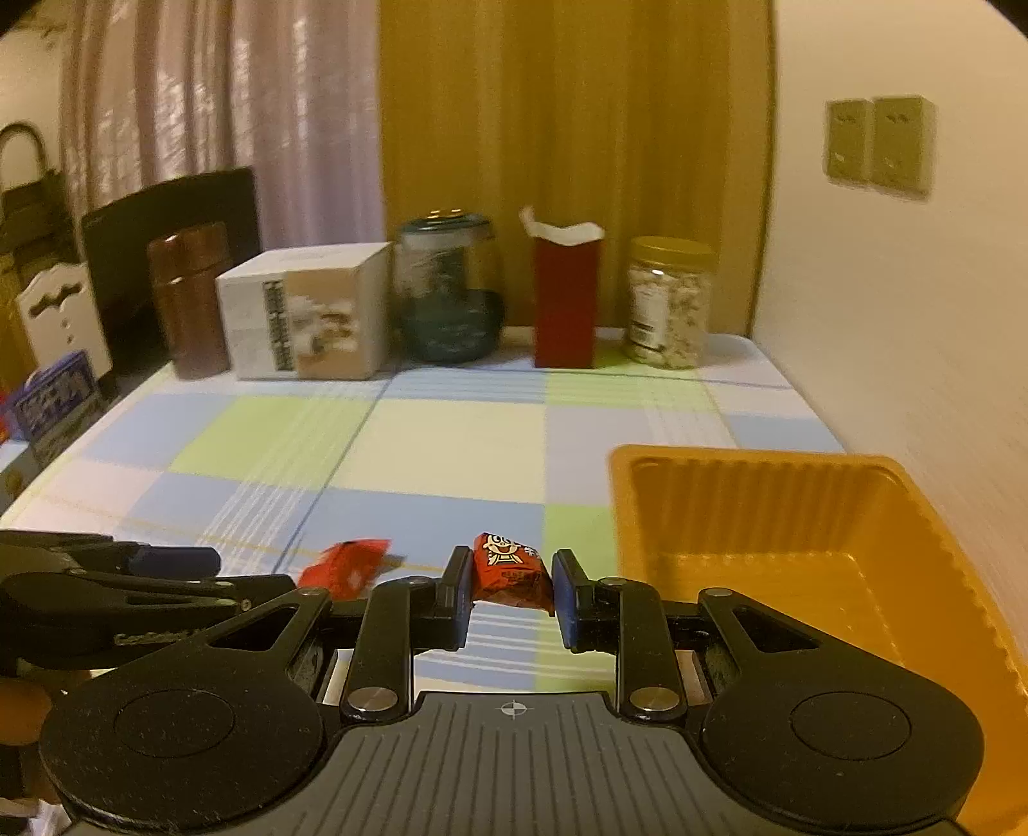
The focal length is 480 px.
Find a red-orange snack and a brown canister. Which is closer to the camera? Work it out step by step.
Red-orange snack: pixel (512, 576), depth ≈ 13.1 cm
Brown canister: pixel (187, 259), depth ≈ 46.5 cm
Depths: 13.1 < 46.5
Closer to the camera: red-orange snack
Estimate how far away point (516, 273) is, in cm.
59.8
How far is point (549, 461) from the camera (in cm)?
38.3
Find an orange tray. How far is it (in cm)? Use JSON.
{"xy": [840, 544], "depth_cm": 27.5}
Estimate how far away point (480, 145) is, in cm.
51.1
